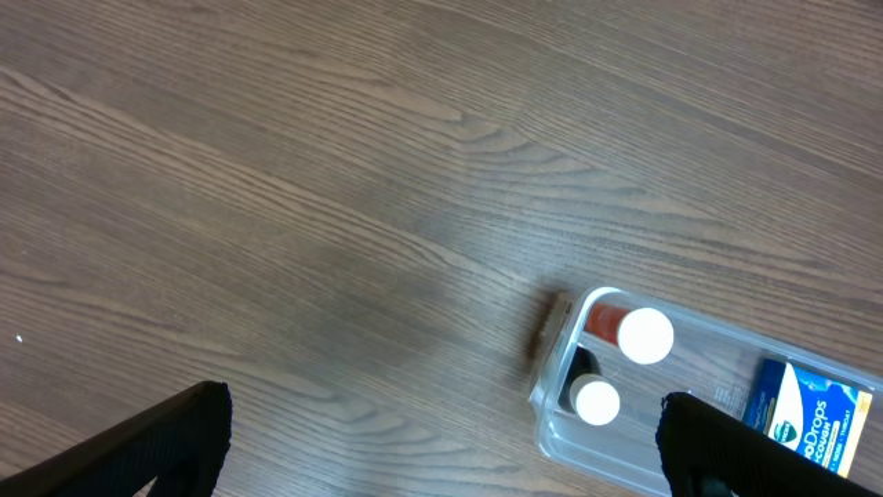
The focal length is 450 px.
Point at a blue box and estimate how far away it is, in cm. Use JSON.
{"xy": [807, 409], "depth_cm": 37.4}
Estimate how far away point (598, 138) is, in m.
0.420
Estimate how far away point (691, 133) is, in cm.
42.2
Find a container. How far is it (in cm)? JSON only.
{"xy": [712, 361], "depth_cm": 41.8}
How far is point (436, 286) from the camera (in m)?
0.413
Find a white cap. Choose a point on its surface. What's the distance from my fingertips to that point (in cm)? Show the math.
Where the fingertips would meet: pixel (439, 408), depth ≈ 9.5 cm
White cap: pixel (645, 333), depth ≈ 27.7 cm
Ahead = object depth − fingertip depth = 27.7 − 9.5 = 18.2 cm
Right of the fingertips ≈ 12.6 cm
Down from the fingertips ≈ 1.8 cm
Distance = √(ahead² + right² + down²) = √(18.2² + 12.6² + 1.8²) = 22.2 cm
